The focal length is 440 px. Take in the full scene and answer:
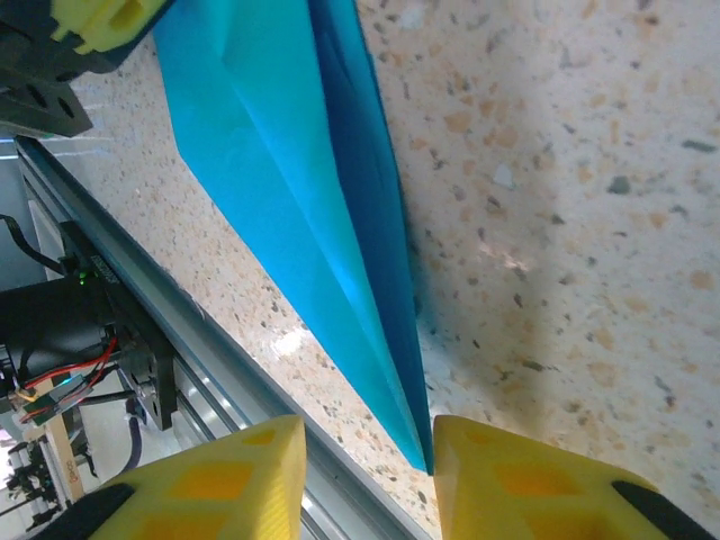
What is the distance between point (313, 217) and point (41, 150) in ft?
1.552

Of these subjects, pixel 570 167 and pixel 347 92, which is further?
pixel 347 92

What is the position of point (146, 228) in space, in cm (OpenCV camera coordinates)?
(-11.2, -2.4, 22.7)

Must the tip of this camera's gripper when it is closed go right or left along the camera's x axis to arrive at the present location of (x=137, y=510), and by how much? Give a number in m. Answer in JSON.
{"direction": "left", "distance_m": 0.032}

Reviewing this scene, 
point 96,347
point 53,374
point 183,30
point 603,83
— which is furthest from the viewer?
point 96,347

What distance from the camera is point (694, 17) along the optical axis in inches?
2.12

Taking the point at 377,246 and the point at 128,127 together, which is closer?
the point at 377,246

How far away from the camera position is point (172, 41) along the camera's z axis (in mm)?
143

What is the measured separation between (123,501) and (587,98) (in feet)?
0.290

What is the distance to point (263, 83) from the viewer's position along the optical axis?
11.1 centimetres

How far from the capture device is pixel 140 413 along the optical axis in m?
0.357

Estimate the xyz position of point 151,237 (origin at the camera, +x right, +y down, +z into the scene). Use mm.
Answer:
(-109, -19, 226)

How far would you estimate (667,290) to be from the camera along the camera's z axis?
6.3cm

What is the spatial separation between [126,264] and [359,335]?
0.721ft

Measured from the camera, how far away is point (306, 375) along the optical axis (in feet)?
0.476

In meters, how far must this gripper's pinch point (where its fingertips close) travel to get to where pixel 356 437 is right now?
0.042

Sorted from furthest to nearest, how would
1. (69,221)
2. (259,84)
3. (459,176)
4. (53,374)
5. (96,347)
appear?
(69,221), (96,347), (53,374), (259,84), (459,176)

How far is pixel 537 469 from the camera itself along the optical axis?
0.071 metres

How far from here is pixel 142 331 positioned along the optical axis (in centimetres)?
25.5

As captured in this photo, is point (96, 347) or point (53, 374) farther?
point (96, 347)

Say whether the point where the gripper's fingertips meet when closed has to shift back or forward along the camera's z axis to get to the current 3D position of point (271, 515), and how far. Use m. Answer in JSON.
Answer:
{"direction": "back", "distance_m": 0.027}

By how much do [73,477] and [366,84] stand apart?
93.4 centimetres

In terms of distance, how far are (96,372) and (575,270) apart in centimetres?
31.8

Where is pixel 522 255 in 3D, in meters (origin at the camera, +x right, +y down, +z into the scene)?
(0.029, -0.003, 0.079)

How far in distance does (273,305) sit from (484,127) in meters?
0.095

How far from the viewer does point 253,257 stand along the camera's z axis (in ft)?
0.495

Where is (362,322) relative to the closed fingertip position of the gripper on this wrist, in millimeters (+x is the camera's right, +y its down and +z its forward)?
(-1, -24, 8)
